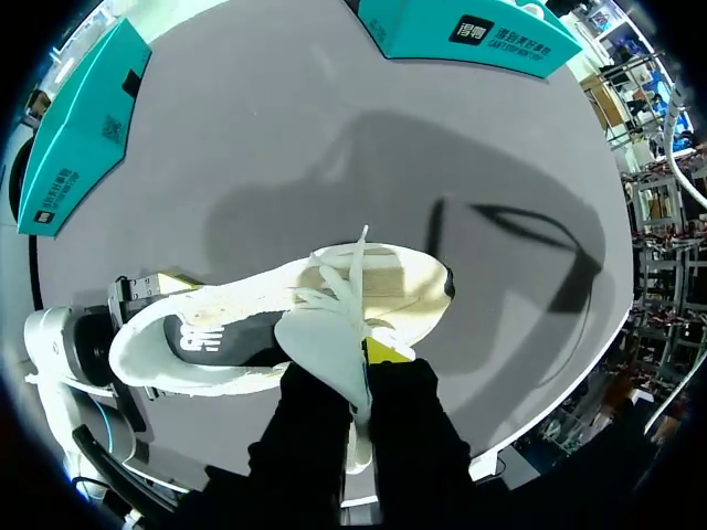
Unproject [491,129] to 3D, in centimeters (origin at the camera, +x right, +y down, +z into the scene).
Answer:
(17.1, -16.2, 23.6)

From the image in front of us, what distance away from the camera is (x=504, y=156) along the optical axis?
23.8 cm

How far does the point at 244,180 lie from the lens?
0.210m

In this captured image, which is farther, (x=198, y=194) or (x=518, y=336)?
(x=518, y=336)

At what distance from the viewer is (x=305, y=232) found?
216 mm

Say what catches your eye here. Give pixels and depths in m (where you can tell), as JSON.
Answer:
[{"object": "white tongue", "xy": [327, 353]}, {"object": "shoe", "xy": [221, 320], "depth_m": 0.169}]

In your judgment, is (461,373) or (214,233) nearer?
(214,233)

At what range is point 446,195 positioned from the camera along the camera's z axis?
22.9 centimetres

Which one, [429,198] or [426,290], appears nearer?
[426,290]

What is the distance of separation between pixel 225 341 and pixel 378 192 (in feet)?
0.652

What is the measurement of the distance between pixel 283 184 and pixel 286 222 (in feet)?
0.124

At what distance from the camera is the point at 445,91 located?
0.231 meters

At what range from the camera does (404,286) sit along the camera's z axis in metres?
0.181

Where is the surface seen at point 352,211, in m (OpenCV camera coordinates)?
(-0.006, -0.041, 0.220)

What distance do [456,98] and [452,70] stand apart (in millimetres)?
60

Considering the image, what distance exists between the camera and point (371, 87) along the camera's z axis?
8.76 inches

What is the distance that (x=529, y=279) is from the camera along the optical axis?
0.240 m

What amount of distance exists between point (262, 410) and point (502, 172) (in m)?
0.400
